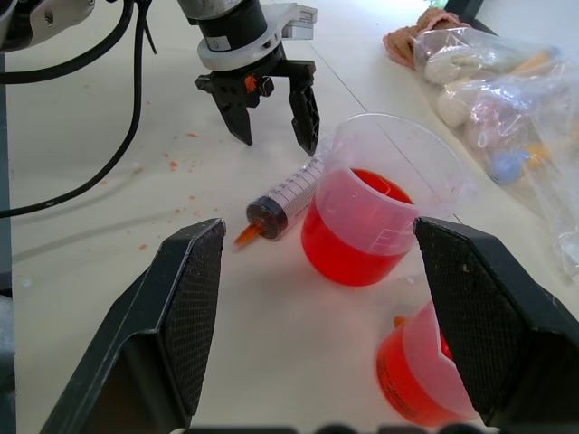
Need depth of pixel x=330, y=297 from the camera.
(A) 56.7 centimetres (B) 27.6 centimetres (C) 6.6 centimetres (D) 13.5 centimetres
B
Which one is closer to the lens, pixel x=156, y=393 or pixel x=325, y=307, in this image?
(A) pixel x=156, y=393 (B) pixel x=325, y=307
A
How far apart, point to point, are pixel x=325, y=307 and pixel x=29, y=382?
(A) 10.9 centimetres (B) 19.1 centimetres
B
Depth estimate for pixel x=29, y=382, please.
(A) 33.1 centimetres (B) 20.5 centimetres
B
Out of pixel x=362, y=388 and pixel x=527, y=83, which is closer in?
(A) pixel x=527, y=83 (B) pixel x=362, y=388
B
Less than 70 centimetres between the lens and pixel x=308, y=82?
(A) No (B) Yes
B
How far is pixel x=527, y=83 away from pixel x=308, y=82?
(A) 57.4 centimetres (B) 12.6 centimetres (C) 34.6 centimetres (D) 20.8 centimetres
C
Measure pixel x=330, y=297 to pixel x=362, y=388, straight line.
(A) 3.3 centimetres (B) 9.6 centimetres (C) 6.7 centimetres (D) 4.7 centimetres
C
